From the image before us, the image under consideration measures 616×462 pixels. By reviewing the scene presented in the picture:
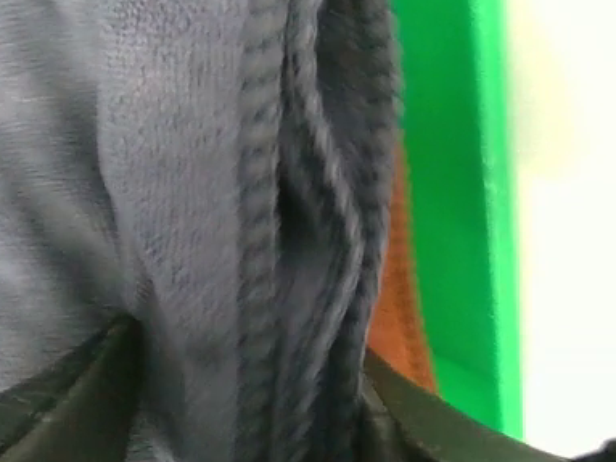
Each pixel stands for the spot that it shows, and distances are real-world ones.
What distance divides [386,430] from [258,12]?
0.062 m

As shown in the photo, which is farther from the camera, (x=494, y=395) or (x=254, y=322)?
(x=494, y=395)

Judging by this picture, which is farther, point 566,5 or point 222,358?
point 566,5

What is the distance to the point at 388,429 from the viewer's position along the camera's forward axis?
84mm

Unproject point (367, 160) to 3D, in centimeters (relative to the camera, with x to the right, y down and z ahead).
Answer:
(1.0, -1.2, 10.6)

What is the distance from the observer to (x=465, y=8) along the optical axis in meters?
0.164

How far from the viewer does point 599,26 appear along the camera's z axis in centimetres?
25.0

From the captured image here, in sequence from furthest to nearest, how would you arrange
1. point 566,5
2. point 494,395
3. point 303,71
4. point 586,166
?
point 586,166 → point 566,5 → point 494,395 → point 303,71

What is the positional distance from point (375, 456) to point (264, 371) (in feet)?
0.084

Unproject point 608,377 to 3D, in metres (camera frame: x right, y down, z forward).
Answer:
(0.142, 0.069, 0.309)

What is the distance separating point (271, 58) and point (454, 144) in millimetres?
99

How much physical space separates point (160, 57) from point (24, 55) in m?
0.038

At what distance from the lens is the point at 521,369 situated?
0.216 metres

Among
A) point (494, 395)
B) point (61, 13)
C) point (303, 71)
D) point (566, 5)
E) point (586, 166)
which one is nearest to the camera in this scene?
point (303, 71)

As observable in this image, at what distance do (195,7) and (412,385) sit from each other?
7.0 cm

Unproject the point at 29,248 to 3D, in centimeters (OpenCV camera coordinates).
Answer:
(-6.0, 0.4, 13.1)

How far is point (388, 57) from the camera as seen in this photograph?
0.106 metres

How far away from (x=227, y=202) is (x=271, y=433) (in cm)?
3.9

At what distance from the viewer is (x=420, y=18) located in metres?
0.174

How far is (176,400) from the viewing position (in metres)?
0.119

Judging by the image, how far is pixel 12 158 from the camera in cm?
12.7

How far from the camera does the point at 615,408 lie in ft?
1.037

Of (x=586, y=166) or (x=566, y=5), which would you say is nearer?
(x=566, y=5)
